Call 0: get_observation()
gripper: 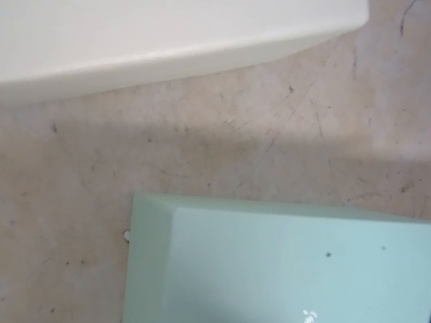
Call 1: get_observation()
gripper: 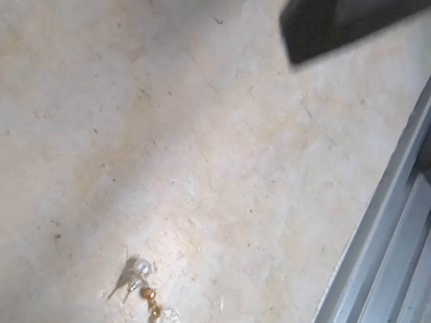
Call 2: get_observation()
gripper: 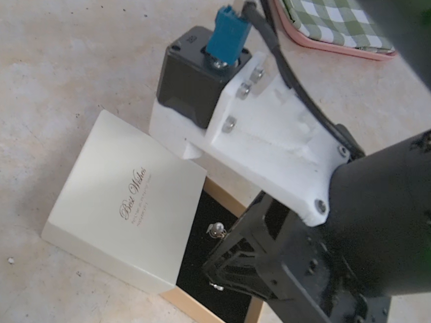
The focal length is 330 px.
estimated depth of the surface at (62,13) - 29 cm
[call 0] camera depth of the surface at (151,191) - 11 cm
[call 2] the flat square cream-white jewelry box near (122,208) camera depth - 21 cm
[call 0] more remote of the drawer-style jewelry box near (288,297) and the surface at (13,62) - the drawer-style jewelry box near (288,297)
